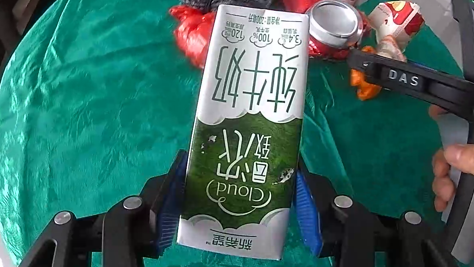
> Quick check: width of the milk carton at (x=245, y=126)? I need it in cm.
4.6 cm
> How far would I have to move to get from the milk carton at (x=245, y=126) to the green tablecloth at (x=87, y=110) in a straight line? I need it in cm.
15.8 cm
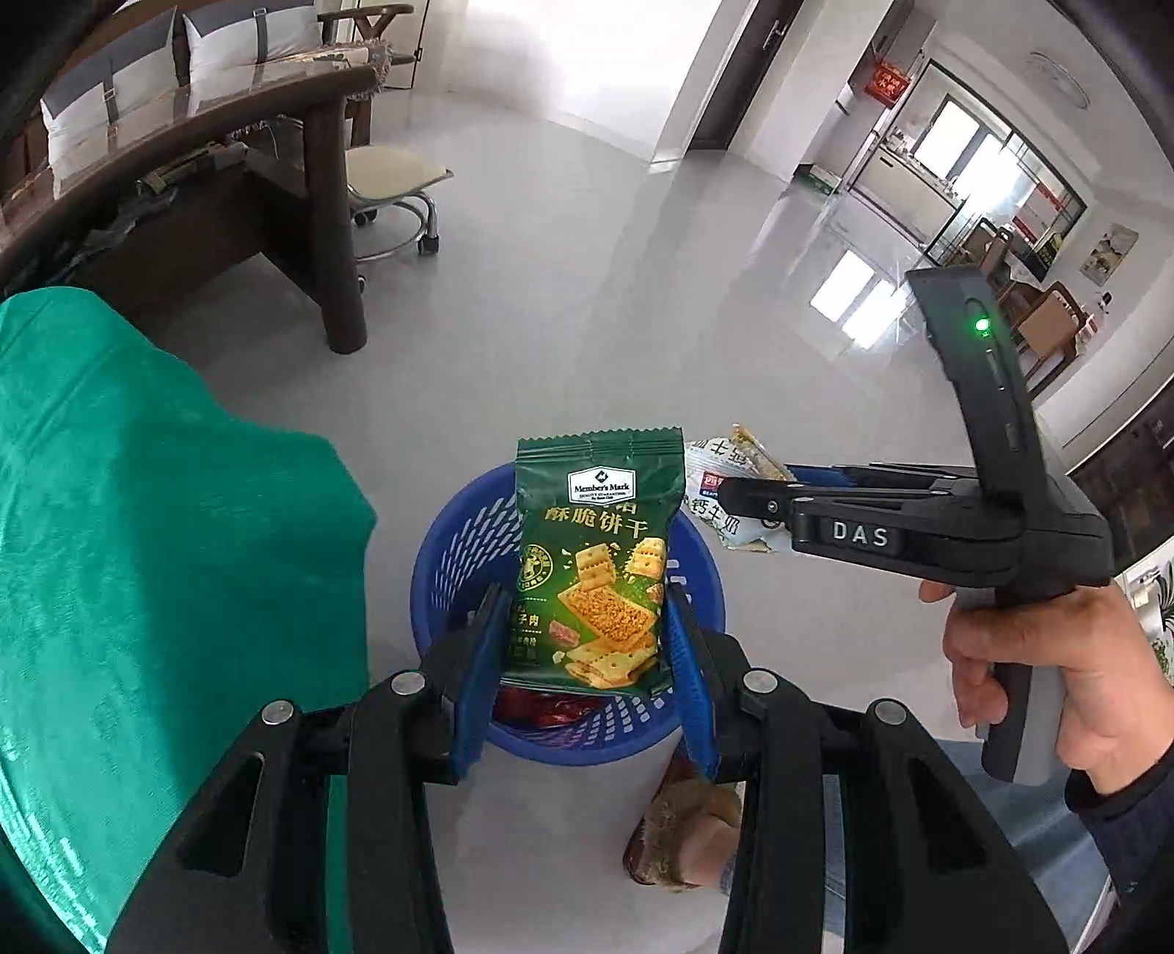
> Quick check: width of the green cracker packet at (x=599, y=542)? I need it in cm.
3.8 cm
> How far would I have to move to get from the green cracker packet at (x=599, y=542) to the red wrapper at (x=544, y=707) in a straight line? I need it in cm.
40.2 cm
